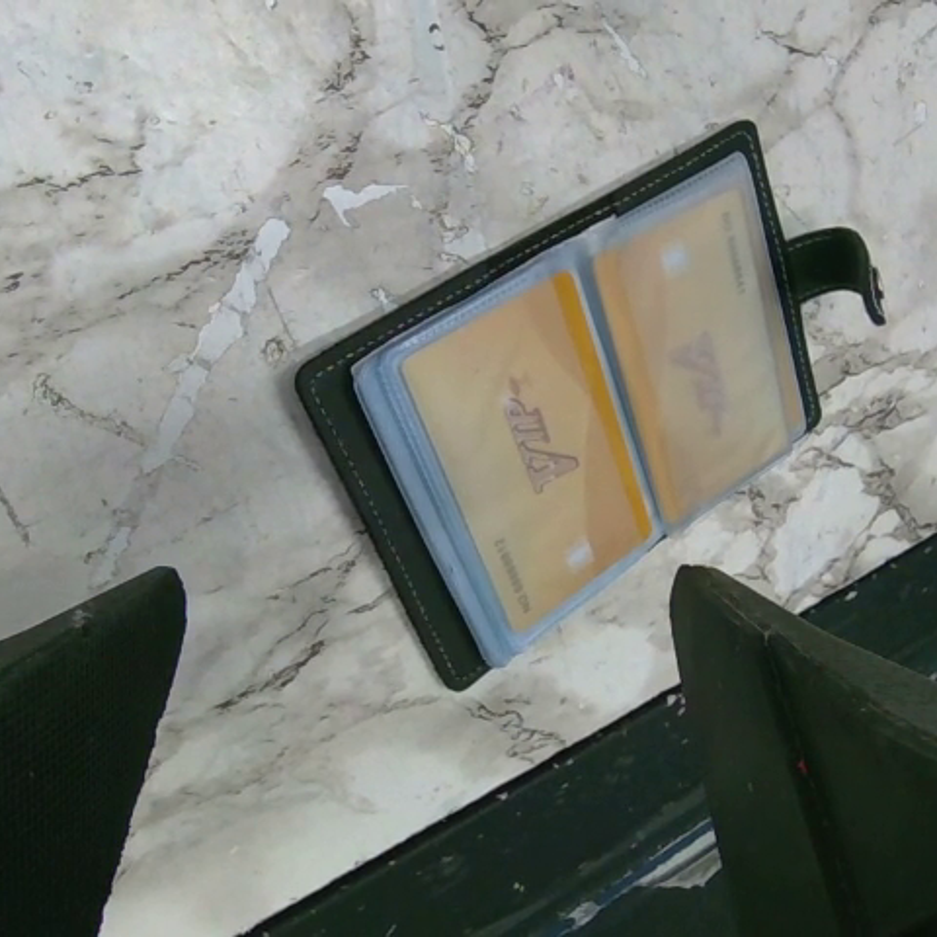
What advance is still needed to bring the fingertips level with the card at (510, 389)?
Around 7.5 centimetres
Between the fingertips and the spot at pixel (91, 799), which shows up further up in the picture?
The fingertips
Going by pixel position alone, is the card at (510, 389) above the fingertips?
Yes
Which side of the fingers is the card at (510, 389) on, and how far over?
Right by 1.8 centimetres
